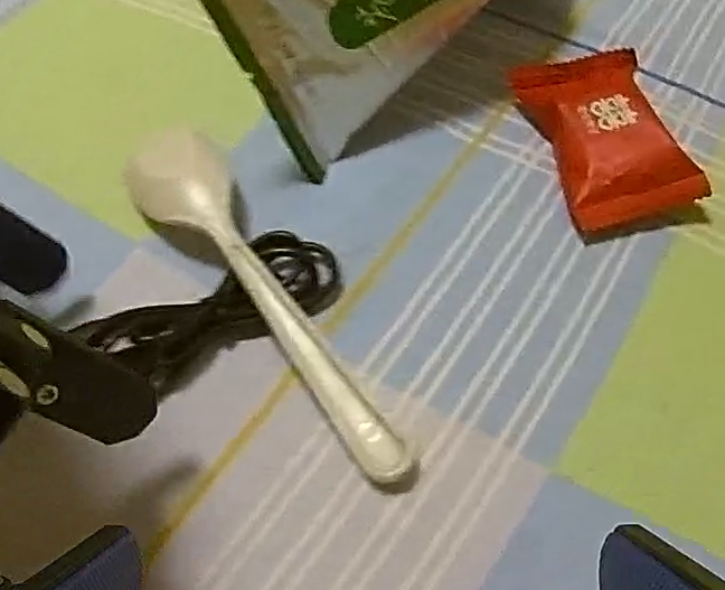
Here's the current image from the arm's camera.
Operator: Distance, the spot at pixel (578,180) to the spot at pixel (198,137), in centimeters? Digits only.
Robot: 12.5
Operator: How distant is the spot at pixel (356,138) from the spot at pixel (31,455), in centimeters? Digits only.
Robot: 15.2
Operator: Compute the depth of the spot at pixel (578,180) in camera coordinates. Use centimeters. Digits only.
Robot: 26.6
Operator: depth check: the spot at pixel (575,384) vs the spot at pixel (161,34), which is farther
Robot: spot at pixel (161,34)
Operator: I need to know: is the spot at pixel (198,137) over 40 centimetres from the camera?
Robot: no
